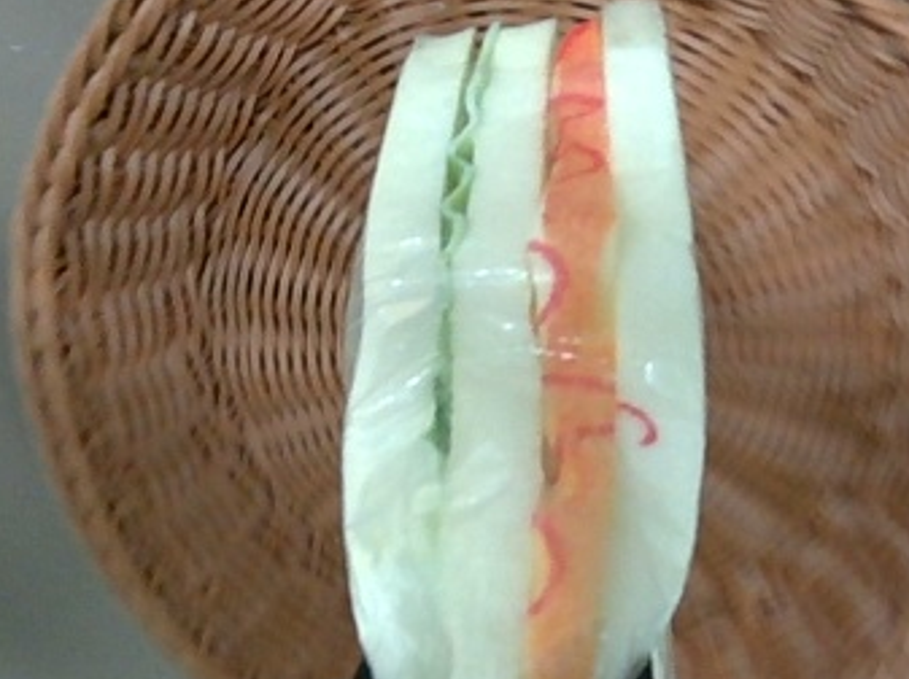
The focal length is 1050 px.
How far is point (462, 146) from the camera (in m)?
0.16
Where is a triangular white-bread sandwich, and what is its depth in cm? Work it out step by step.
Location: (524, 432)
Opposite edges: (343, 456), (699, 456)
Span in pixels = 699 - 343 = 356 px
Actual span: about 4.8 cm
Distance from the camera = focal length * actual span / span in pixels = 1050 * 4.8 / 356 = 14.2 cm
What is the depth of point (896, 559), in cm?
30.9
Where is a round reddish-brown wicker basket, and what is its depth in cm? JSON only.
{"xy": [877, 235], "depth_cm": 31.5}
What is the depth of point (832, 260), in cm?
31.8
